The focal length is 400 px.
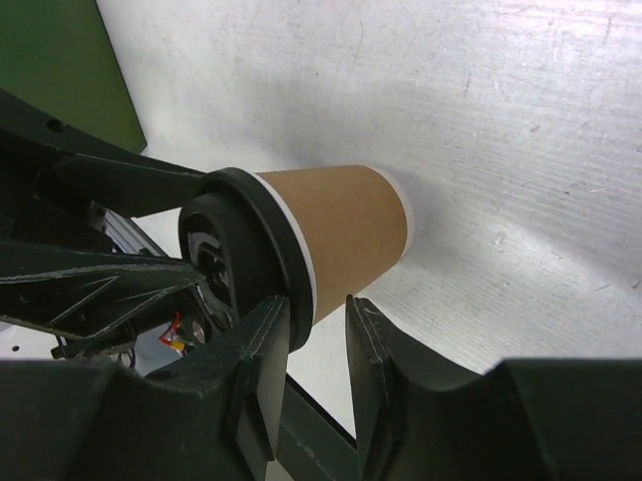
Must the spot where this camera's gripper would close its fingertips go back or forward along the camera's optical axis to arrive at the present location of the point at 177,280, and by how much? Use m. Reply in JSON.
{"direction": "forward", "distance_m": 0.034}

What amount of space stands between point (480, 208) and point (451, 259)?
0.107 ft

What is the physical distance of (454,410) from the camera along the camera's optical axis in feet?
0.139

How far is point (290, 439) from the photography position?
0.415m

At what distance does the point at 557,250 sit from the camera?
168 millimetres

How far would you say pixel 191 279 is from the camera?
0.183m

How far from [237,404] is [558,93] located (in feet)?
0.526

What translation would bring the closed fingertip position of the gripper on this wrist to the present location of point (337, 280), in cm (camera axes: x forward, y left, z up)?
(1.6, -1.1, 0.2)

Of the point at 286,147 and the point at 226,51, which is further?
the point at 226,51

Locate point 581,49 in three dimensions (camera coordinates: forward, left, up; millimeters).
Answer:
(143, -96, 69)

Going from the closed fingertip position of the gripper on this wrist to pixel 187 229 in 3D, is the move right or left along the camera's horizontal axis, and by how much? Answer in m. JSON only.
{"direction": "left", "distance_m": 0.057}

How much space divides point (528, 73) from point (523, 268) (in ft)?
0.275

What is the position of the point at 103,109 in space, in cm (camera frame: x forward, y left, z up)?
(45.4, 25.0, 15.0)

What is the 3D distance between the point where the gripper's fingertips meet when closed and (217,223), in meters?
0.044

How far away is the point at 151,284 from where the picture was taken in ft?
0.605

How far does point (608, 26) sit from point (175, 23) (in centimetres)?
33.6

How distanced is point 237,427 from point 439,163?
0.547ft

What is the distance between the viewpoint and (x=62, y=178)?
19.7 centimetres

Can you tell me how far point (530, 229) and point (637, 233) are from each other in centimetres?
3.8

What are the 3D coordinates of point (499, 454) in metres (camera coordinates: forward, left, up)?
(0.036, -0.016, -0.020)

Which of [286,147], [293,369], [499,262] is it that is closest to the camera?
[499,262]

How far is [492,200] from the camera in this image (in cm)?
18.3

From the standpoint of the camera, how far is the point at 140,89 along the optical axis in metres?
0.446

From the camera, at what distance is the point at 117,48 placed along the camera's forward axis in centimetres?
46.4

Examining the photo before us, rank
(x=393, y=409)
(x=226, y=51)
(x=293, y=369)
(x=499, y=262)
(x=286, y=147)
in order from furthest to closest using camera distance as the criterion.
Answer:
(x=293, y=369) > (x=226, y=51) > (x=286, y=147) > (x=499, y=262) > (x=393, y=409)

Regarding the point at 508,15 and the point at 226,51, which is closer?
the point at 508,15
